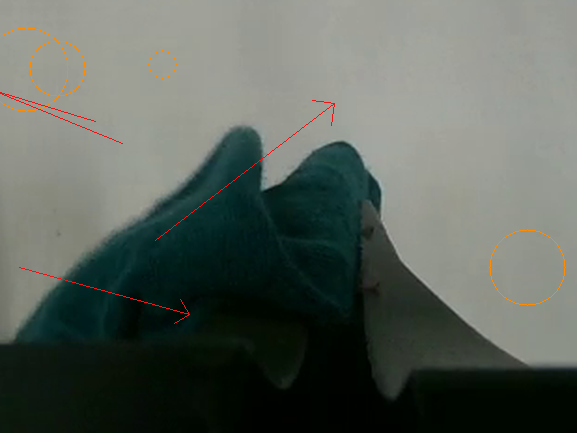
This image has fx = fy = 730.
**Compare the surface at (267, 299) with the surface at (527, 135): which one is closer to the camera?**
The nearer one is the surface at (267, 299).

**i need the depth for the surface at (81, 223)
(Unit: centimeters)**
Depth: 36 centimeters.

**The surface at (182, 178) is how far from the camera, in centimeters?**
37 centimeters, roughly.

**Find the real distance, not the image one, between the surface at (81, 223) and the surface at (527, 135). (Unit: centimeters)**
Roughly 23 centimeters.

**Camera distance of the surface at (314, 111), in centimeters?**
Approximately 38 centimeters.

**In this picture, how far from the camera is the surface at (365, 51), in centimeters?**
Roughly 40 centimeters.

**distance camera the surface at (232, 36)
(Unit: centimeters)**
Estimated at 41 centimeters.

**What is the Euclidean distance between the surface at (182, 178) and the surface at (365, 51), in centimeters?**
The distance is about 12 centimeters.

